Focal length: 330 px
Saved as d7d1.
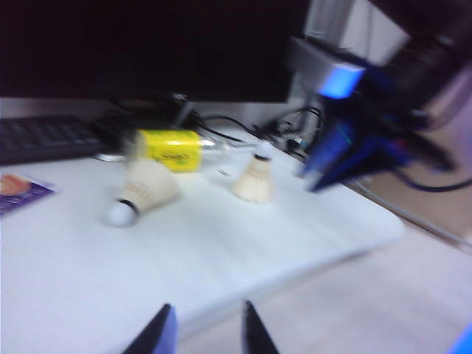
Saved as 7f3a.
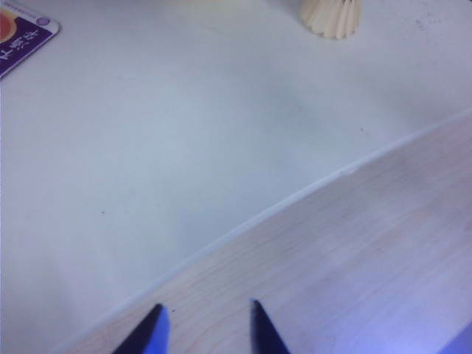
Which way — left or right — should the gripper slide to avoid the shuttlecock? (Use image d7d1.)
right
